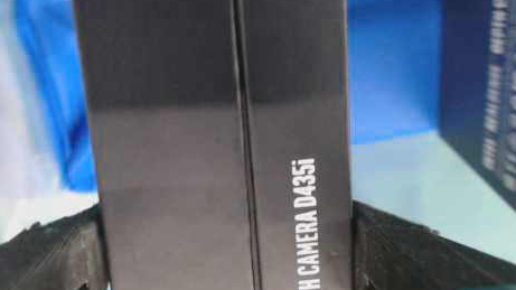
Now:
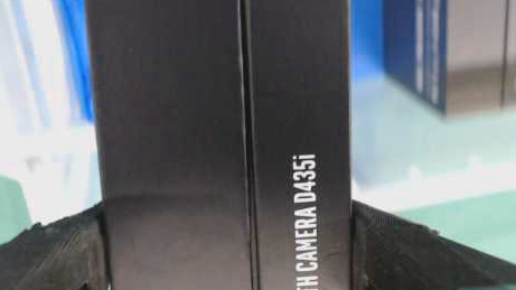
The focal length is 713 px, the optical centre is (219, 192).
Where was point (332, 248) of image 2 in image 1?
moved
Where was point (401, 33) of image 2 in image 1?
[465, 90]
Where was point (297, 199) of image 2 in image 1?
moved
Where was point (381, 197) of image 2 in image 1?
out of view
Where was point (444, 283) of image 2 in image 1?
on the gripper
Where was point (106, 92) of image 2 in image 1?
moved
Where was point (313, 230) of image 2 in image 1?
moved
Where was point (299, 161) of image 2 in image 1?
moved
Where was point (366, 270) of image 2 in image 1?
on the gripper
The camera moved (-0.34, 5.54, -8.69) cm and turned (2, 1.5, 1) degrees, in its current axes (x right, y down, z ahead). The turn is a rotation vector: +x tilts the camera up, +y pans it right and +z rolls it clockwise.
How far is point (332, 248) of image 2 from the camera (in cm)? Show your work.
In image 1: it moved, so can't triangulate
Estimated depth ≈ 15.3 cm
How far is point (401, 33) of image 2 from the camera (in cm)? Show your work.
In image 1: (465, 90)
Lens distortion: small
Without the rotation = (465, 90) rotated by (-2, -1.5, -1) degrees = (442, 112)
Disparity in y = 112 - 33 = 79 px
Pixels from centre = 112 - 192 = -80 px
Depth = (focal length * move down - pixels from centre * move ahead) / disparity = (713 * 5.54 - (-80) * (-8.69)) / 79 = (3950.02 - 695.2) / 79 = 3254.82 / 79 = 41.2 cm
